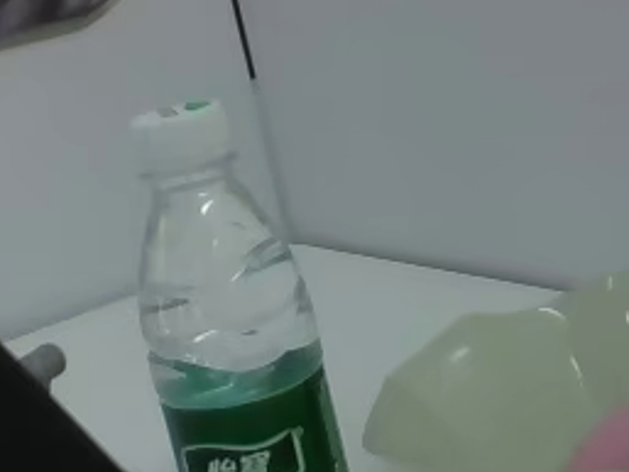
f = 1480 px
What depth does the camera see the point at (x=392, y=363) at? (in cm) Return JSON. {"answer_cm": 74.9}
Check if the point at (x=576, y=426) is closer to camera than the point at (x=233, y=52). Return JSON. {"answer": true}
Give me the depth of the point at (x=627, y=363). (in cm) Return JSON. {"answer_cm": 59.4}
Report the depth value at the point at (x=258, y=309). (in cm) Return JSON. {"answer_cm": 48.9}
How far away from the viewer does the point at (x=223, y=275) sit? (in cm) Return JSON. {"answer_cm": 48.7}
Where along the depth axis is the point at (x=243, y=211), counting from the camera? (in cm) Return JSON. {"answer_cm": 49.3}
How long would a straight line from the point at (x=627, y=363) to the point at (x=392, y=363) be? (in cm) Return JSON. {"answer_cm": 17.8}
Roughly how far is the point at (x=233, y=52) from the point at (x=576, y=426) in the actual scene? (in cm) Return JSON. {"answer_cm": 49.8}
